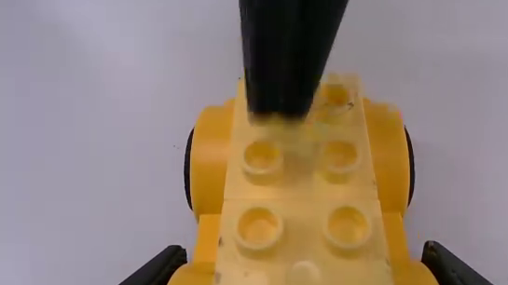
How far away is the yellow car near (303, 224) from the hand's fingertips (millimetres)? Roughly is fine. 30 millimeters
